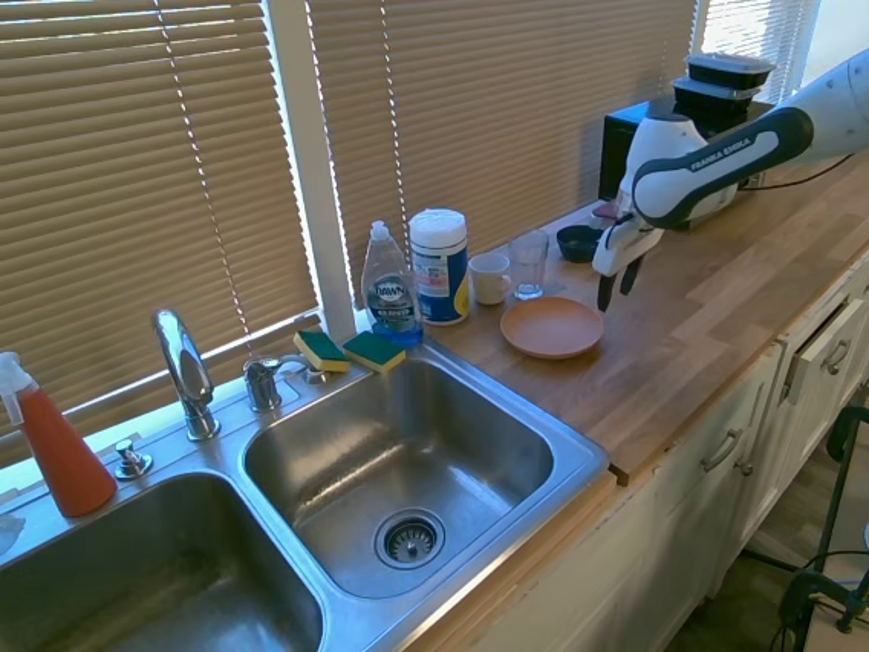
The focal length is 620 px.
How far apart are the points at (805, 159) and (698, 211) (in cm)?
16.4
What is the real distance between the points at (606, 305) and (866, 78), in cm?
52.8
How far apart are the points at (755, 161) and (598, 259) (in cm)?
30.6
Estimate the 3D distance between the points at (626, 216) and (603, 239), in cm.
5.5
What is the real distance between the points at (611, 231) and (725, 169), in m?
0.226
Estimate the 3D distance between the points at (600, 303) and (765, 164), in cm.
41.1
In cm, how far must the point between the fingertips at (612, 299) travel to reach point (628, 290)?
4.2
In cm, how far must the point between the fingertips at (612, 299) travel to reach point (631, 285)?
4.7
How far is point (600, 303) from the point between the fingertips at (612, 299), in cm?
4.9
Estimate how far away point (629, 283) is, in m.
1.152
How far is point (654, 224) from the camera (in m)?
0.883
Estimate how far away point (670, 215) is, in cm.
85.6
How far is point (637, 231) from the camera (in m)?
1.026
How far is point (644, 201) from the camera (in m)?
0.869
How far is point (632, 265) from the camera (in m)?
1.134
